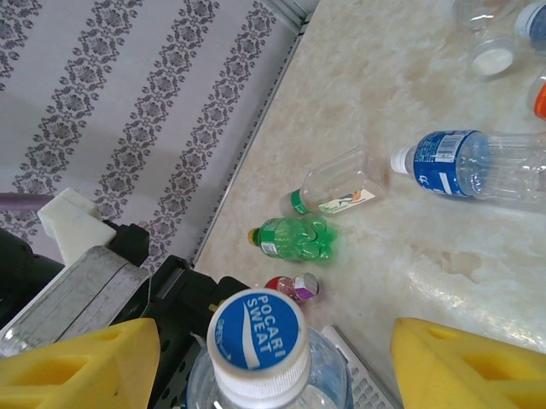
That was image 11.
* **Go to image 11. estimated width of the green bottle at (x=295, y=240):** 0.061 m
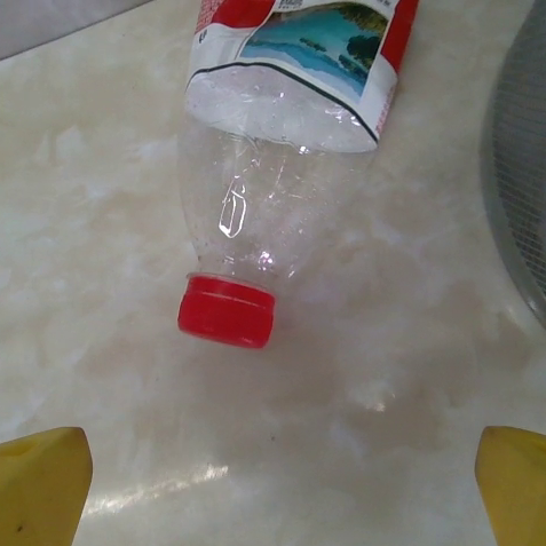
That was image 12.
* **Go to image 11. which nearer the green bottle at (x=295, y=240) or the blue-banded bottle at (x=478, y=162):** the blue-banded bottle
